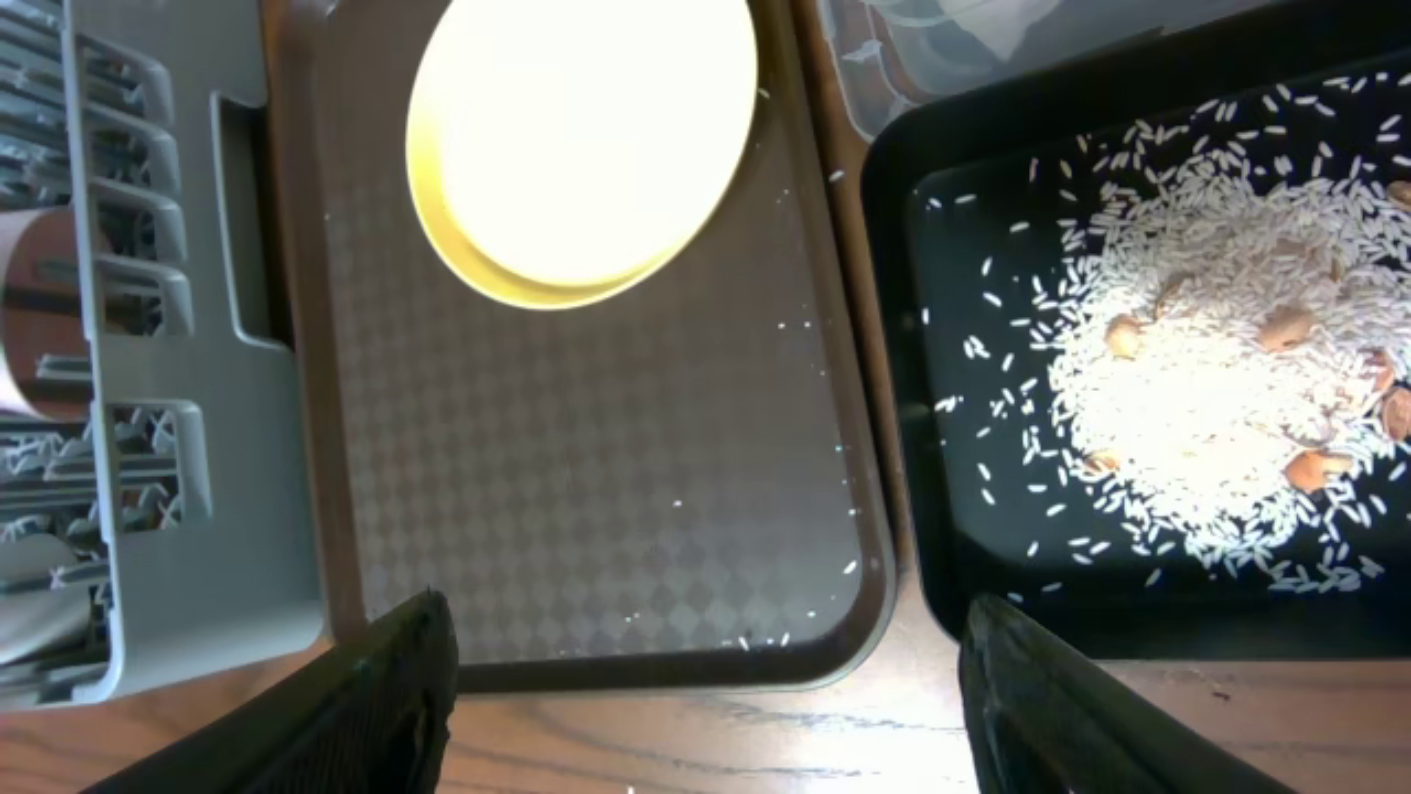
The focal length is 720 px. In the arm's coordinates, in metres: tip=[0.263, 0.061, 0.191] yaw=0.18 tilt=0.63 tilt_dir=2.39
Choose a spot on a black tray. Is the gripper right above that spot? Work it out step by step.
Black tray: pixel (949, 331)
Spot straight below the gripper: (903, 516)
Gap right in the picture ≈ 0.018 m
Gap up in the picture ≈ 0.070 m
Picture right, in the arm's axes = (cos(yaw), sin(yaw)) = (cos(0.18), sin(0.18)) = (0.984, 0.179)
Picture up, in the arm's axes = (-sin(yaw), cos(yaw)) = (-0.179, 0.984)
Move = gap right × picture right + gap up × picture up = 0.018 × (0.984, 0.179) + 0.070 × (-0.179, 0.984) = (0.005, 0.072) m
Target = tip + move = (0.263, 0.061) + (0.005, 0.072) = (0.268, 0.133) m
Length of the move = √(0.005² + 0.072²) = 0.072 m
Lined up (within 0.02 m)? 0.072 ≥ 0.02, so no
